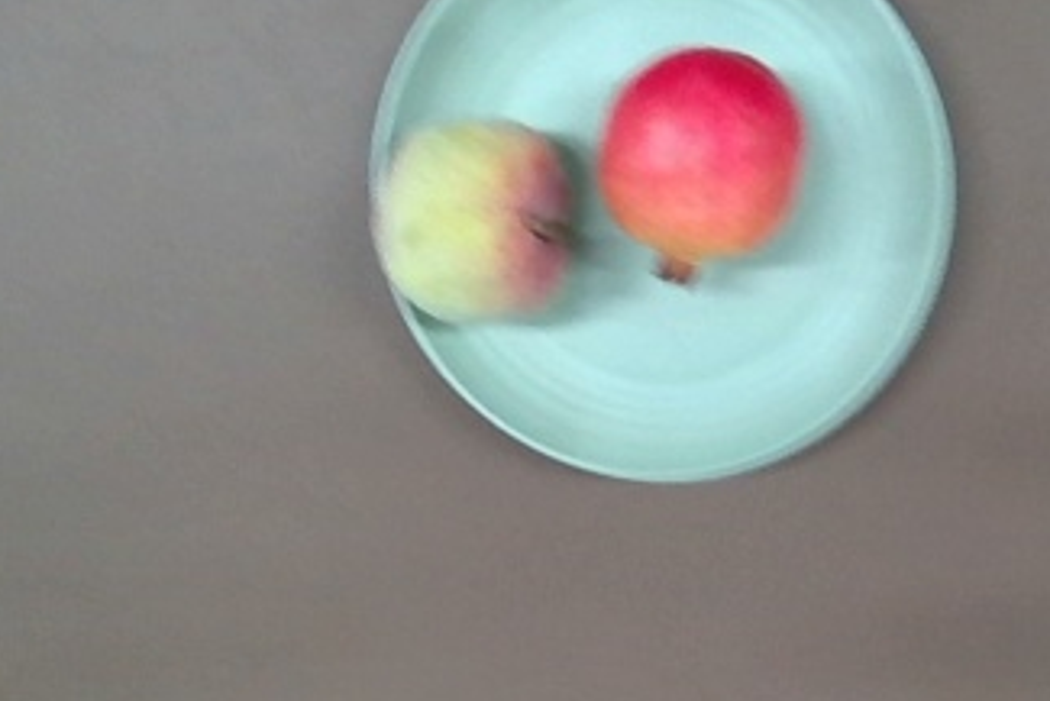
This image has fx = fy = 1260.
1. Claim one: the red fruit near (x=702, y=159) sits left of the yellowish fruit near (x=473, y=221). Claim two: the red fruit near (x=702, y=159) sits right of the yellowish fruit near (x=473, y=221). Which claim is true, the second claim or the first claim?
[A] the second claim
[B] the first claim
[A]
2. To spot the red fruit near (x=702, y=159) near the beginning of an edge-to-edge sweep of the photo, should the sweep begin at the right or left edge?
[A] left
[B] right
[B]
